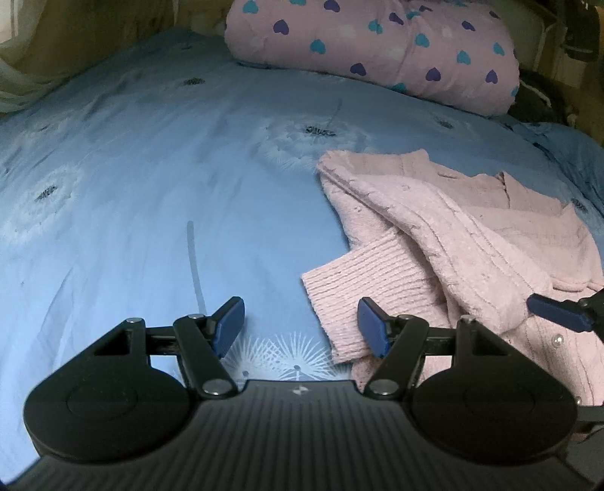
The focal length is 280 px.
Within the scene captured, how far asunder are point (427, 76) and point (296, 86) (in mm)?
346

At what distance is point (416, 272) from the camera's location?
181 millimetres

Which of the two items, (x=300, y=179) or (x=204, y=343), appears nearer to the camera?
(x=204, y=343)

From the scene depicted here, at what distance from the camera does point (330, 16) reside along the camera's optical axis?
1.757ft

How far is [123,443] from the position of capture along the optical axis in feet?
0.115

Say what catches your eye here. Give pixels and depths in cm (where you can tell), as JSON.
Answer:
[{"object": "blue bedsheet", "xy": [150, 170], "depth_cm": 28.6}, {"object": "pale curtain", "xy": [22, 76]}, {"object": "pale pink knitted cardigan", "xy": [471, 241], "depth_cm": 17.8}]

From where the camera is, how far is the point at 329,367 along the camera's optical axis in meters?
0.156

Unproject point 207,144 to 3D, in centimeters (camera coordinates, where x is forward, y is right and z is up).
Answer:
(33.0, -11.9, 11.6)

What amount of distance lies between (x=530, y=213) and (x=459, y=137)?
27.0 centimetres

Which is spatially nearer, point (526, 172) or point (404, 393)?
point (404, 393)

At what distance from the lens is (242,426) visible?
0.155ft

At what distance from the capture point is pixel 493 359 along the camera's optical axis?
0.061 metres

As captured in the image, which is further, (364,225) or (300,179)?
(300,179)

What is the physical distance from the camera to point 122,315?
0.162 meters

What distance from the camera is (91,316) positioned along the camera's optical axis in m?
0.156

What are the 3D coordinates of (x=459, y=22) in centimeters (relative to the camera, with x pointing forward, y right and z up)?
(50.8, 42.8, 58.2)

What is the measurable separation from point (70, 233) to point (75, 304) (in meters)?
0.091

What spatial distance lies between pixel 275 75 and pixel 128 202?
21.20 inches
